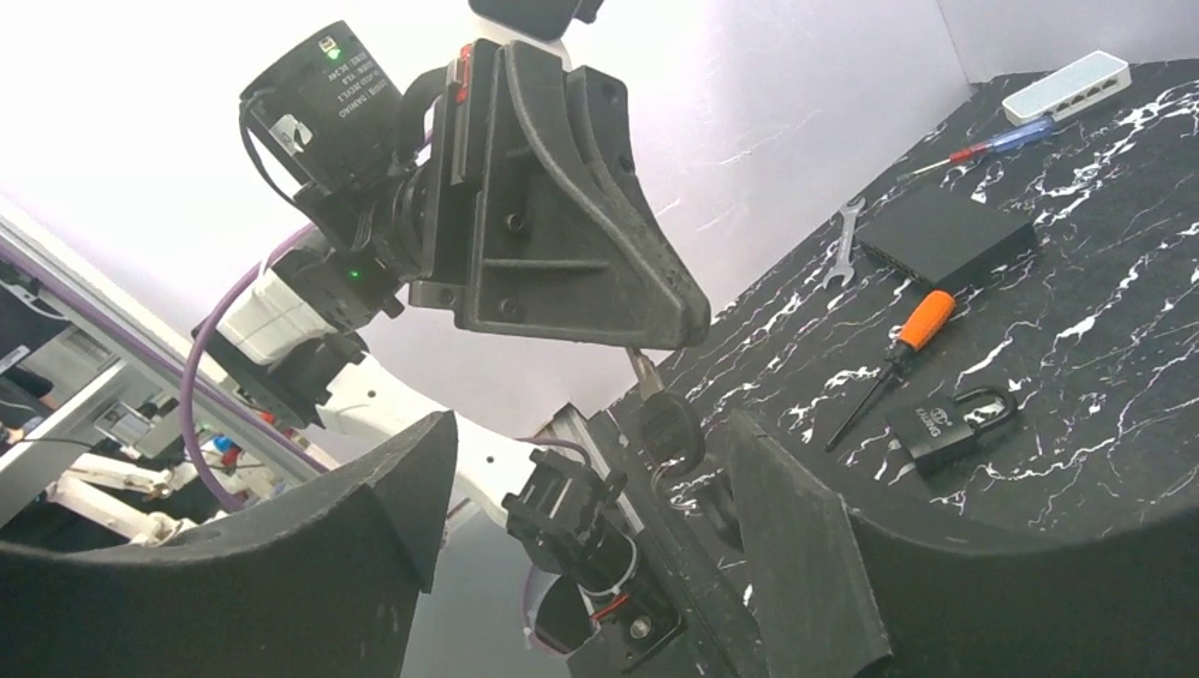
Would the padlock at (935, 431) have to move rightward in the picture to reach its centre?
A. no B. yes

A

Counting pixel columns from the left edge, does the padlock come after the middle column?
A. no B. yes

B

